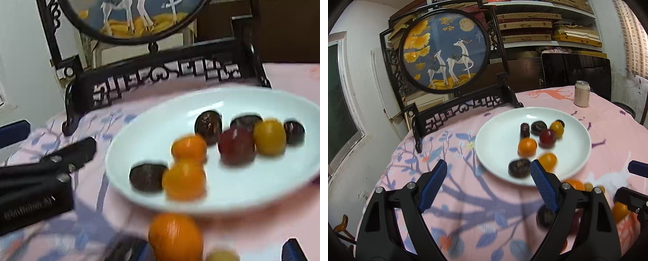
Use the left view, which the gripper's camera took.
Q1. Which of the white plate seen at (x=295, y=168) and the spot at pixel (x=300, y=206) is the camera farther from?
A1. the white plate seen at (x=295, y=168)

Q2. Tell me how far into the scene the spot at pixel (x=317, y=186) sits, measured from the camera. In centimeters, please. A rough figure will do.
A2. 23 centimeters

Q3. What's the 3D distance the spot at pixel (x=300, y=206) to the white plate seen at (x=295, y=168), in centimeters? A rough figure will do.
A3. 5 centimeters

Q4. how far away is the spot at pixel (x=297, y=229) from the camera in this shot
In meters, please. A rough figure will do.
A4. 0.19 meters

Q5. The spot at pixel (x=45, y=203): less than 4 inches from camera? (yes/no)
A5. no

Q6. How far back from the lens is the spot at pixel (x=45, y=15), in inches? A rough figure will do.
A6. 20 inches

